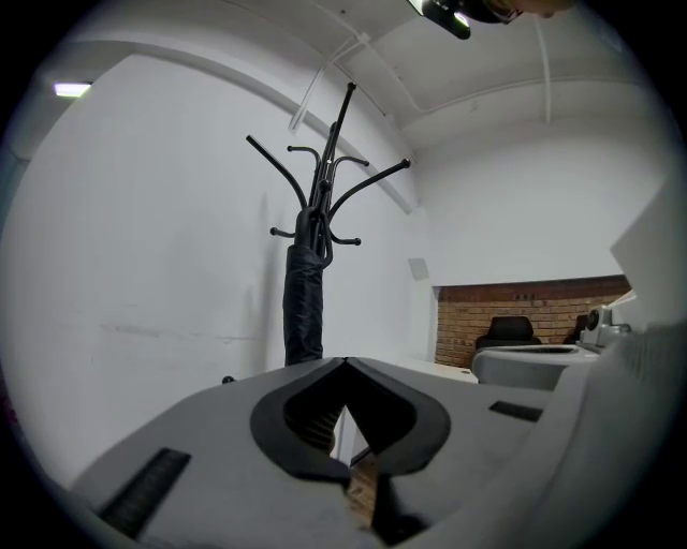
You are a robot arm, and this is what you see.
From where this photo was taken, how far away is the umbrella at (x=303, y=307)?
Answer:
0.237 meters
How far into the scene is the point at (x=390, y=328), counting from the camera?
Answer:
1.140 meters
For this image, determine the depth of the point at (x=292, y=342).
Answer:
0.225 meters
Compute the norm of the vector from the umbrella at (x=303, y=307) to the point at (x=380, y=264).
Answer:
0.944 meters
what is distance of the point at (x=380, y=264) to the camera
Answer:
1.118 meters
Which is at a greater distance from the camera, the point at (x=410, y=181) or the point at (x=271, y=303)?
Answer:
The point at (x=410, y=181)
